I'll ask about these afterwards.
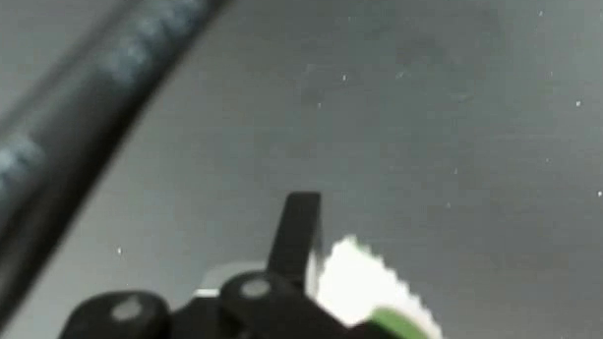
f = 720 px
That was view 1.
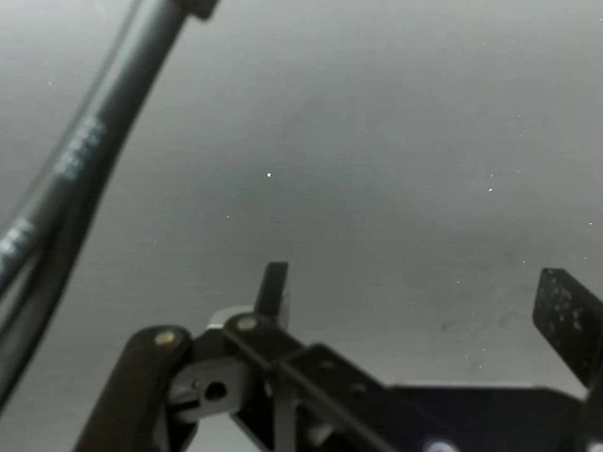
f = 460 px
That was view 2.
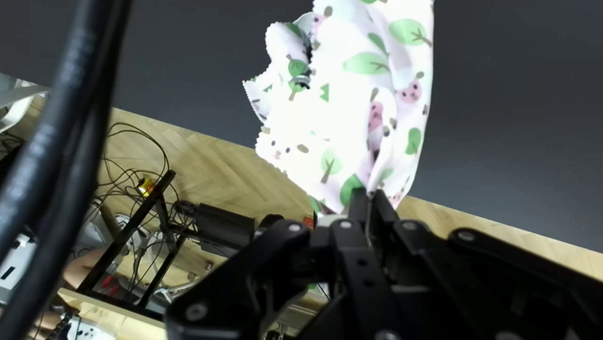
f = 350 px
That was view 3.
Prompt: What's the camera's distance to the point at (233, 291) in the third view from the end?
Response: 11.6 cm

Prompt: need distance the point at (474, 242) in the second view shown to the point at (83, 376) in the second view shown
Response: 41.6 cm

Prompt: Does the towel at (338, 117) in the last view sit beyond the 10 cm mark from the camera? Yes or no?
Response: yes

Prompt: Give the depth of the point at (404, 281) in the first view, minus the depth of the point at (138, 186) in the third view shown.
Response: -173.9 cm

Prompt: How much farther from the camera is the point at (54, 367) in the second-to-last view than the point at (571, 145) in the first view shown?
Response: 11.0 cm

